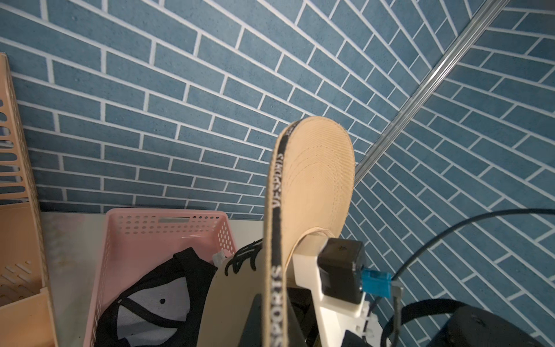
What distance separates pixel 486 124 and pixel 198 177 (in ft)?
2.434

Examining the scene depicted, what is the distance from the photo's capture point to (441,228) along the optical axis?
1.762ft

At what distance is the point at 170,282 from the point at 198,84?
372 millimetres

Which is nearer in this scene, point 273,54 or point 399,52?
point 273,54

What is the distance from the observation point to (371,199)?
2.290ft

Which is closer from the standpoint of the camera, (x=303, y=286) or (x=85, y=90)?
(x=303, y=286)

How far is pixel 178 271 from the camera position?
1.313 feet

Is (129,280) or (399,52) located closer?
(129,280)

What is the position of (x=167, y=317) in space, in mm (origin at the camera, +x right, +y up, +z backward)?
(-187, -222, -351)

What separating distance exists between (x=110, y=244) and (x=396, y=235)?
767 millimetres

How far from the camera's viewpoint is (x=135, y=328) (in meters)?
0.322

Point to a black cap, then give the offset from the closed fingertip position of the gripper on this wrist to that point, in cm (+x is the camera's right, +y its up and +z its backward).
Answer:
(156, 300), offset (-21.7, -15.1, -27.1)

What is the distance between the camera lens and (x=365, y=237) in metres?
0.703

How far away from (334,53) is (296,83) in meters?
0.100

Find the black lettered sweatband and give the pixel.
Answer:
(278, 210)

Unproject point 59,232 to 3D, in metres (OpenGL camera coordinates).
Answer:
(-0.430, -0.087, -0.393)

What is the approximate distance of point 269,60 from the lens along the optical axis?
0.393m

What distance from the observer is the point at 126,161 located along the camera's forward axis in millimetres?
411

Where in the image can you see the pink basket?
(125, 241)

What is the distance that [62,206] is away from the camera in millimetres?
422
